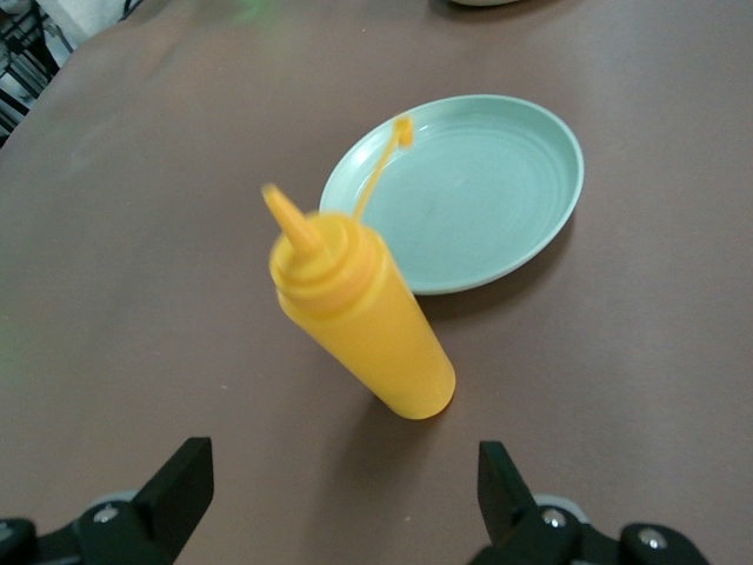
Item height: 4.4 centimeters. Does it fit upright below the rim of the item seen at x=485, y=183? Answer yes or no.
no
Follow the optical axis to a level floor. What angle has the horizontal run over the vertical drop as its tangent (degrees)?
roughly 39 degrees
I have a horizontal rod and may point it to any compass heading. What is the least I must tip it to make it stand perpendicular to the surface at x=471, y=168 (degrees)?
roughly 88 degrees
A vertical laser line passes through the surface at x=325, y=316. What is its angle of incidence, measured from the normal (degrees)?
roughly 80 degrees
